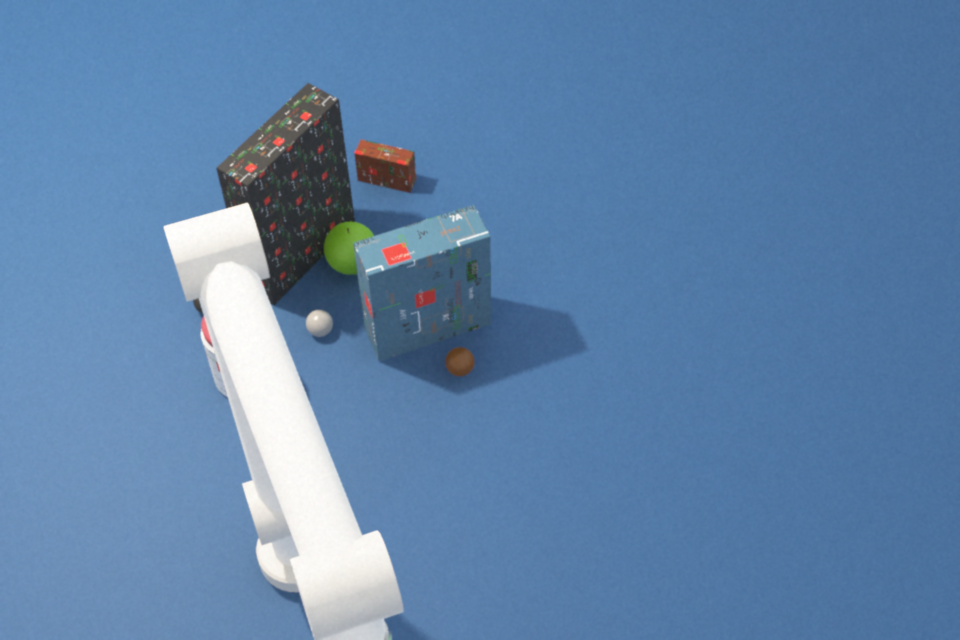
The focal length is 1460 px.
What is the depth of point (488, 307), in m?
2.141
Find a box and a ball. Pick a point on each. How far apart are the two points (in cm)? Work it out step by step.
Box: pixel (425, 282), depth ≈ 203.2 cm
Ball: pixel (319, 323), depth ≈ 214.1 cm
Gap in the image plane ≈ 17.0 cm
Depth gap = 214.1 − 203.2 = 10.9 cm
Straight-line distance = √(gap in the image plane² + depth gap²) = √(17.0² + 10.9²) = 20.2 cm
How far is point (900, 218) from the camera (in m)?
2.286
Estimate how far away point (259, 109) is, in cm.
243.6
